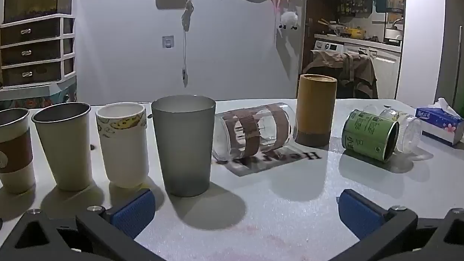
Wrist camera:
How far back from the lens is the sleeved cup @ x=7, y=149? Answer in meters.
roughly 0.255 meters

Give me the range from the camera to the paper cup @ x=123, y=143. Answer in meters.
roughly 0.305 meters

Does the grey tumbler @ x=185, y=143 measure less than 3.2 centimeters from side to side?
no

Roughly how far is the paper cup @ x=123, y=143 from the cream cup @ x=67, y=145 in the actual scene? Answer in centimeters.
roughly 7.5 centimeters

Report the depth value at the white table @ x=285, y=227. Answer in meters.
roughly 0.288 meters

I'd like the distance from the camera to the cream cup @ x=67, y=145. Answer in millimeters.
roughly 286 millimeters

